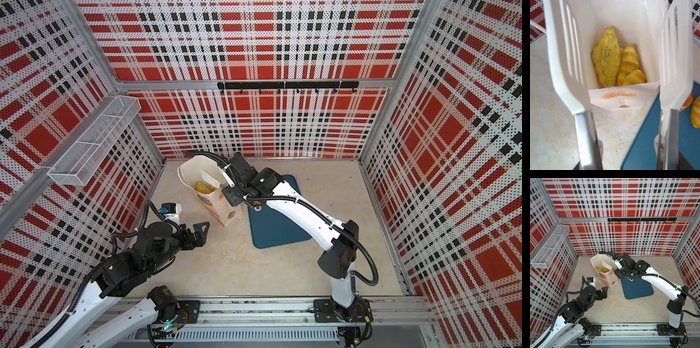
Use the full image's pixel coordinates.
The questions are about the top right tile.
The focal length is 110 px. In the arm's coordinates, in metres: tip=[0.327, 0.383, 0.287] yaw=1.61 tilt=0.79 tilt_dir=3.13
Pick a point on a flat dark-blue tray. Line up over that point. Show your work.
Flat dark-blue tray: pixel (691, 152)
Spot straight below the gripper: (625, 132)
Gap right in the picture ~ 0.207 m
Gap up in the picture ~ -0.057 m
Picture right, in the arm's axes = (cos(yaw), sin(yaw)) = (cos(1.61), sin(1.61)) = (-0.039, 0.999)
Picture up, in the arm's axes = (-sin(yaw), cos(yaw)) = (-0.999, -0.039)
Move = gap right * picture right + gap up * picture up = 0.207 * (-0.039, 0.999) + (-0.057) * (-0.999, -0.039) = (0.049, 0.209) m
Goal = tip + move = (0.327, 0.383) + (0.049, 0.209) = (0.376, 0.592) m
Distance to move = sqrt(0.049**2 + 0.209**2) = 0.215 m
Already lined up (within 0.02 m)? 0.215 >= 0.02, so no
